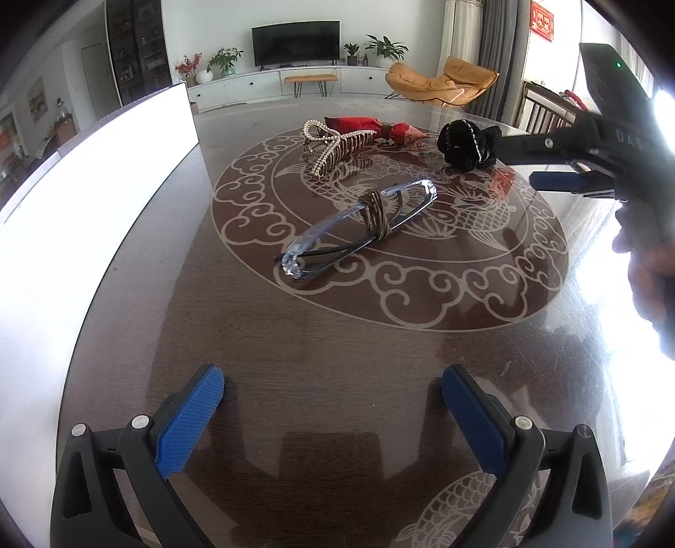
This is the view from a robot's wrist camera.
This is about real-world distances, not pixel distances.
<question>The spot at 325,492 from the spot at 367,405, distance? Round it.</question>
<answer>4 centimetres</answer>
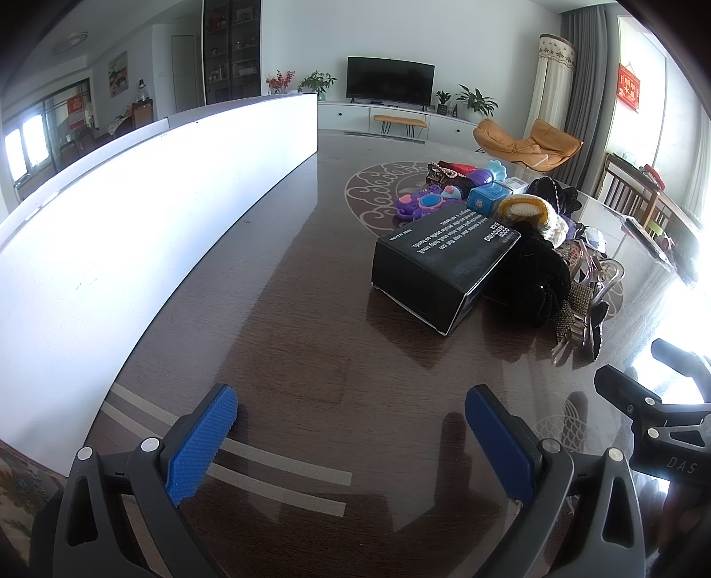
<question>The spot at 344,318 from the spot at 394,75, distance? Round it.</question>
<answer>298 centimetres</answer>
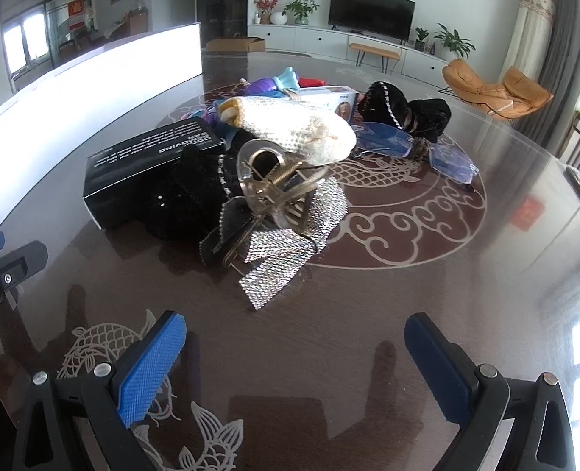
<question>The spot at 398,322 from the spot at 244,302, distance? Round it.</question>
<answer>8 centimetres</answer>
